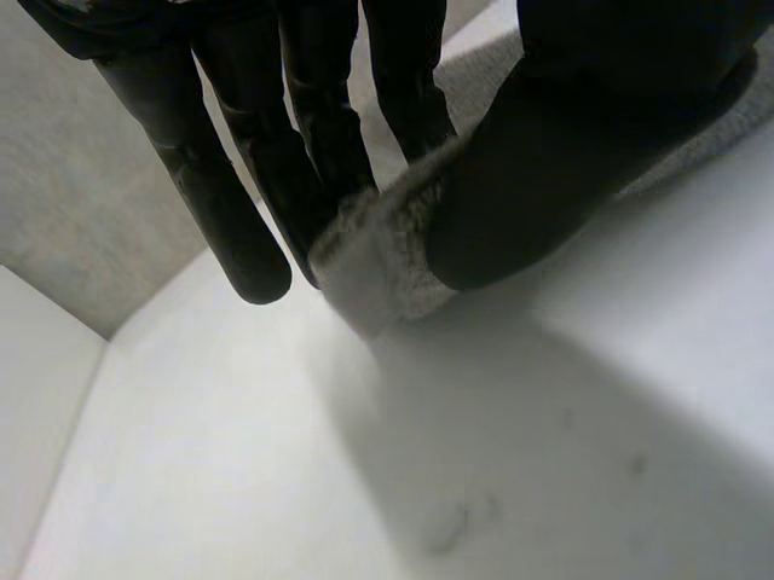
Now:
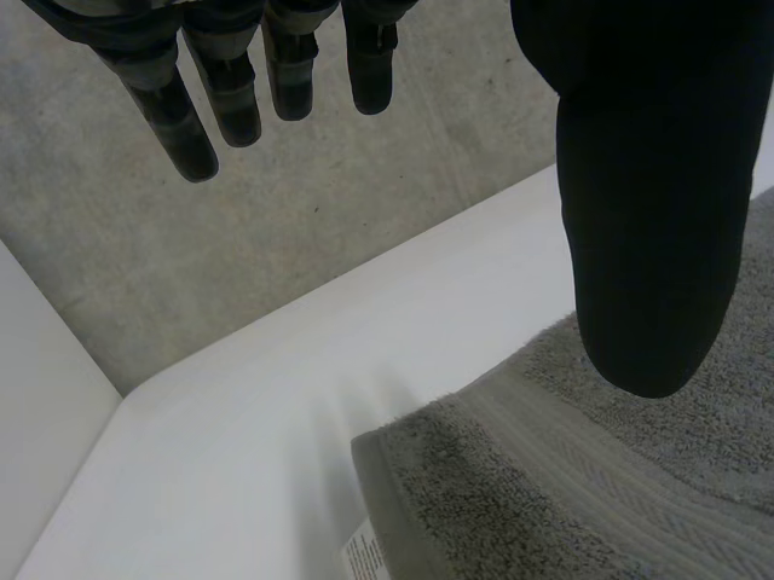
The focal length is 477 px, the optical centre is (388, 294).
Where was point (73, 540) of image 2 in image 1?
[90, 470]
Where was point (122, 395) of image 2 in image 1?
[107, 339]
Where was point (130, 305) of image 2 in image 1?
[85, 246]
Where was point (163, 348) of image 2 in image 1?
[135, 284]
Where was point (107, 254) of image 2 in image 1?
[41, 196]
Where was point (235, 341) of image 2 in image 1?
[206, 259]
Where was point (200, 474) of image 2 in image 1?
[195, 380]
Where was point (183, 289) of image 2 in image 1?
[136, 217]
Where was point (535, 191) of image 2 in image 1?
[485, 27]
